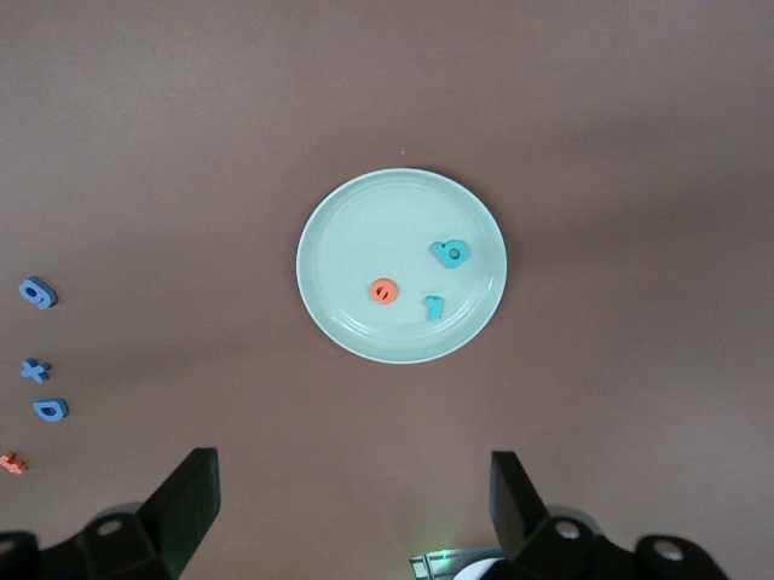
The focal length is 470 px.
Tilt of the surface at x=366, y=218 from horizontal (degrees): 3
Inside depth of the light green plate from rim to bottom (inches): 0.8
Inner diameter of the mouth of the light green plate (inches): 7.4
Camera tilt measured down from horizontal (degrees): 66
